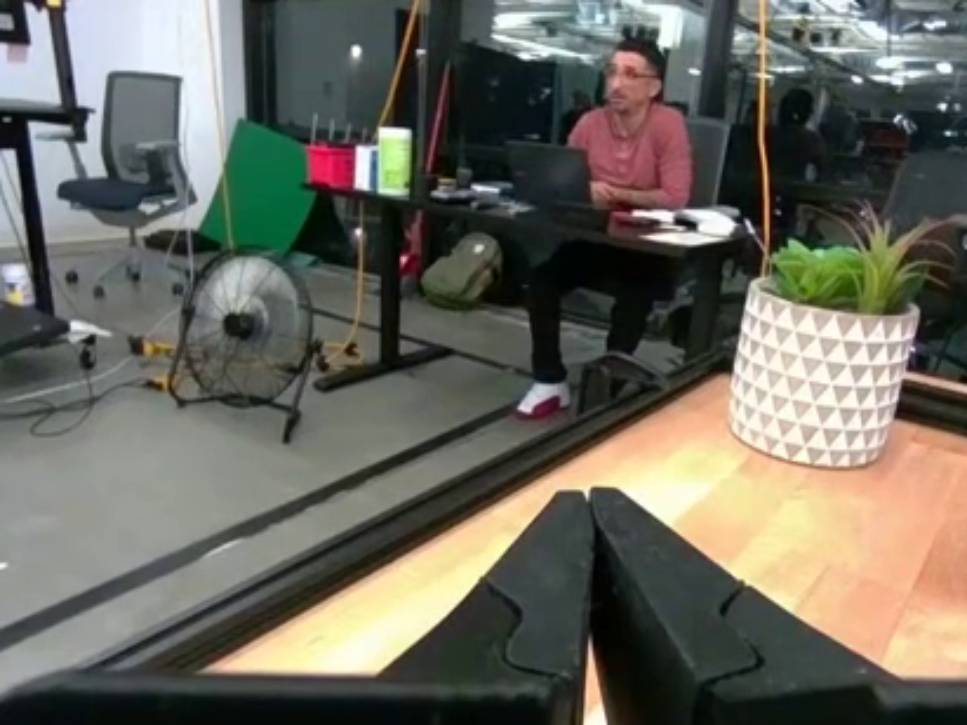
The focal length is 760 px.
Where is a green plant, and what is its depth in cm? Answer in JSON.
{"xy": [867, 276], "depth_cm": 58.0}
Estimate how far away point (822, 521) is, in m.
0.519
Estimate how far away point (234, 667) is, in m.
0.337
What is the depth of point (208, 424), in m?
2.515
